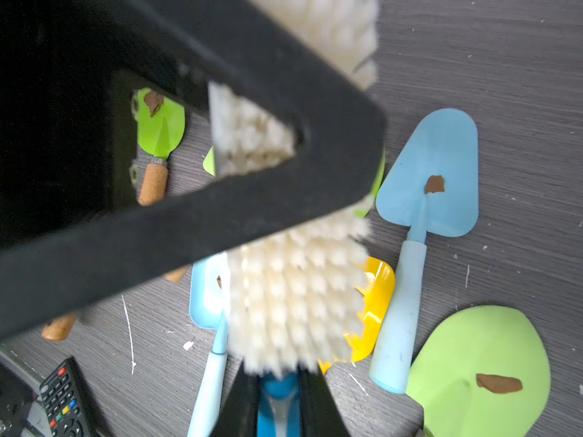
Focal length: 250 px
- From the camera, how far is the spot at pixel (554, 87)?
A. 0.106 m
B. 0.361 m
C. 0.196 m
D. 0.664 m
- C
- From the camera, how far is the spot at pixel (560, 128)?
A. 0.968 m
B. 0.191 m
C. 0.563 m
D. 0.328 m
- B
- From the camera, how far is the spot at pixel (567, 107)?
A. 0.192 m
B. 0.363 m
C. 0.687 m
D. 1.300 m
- A
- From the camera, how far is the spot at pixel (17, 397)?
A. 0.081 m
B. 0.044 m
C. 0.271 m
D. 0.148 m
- C
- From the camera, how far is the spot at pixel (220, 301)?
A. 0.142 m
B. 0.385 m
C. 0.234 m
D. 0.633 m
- C
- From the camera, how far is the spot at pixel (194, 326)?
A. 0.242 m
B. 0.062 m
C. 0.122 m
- A
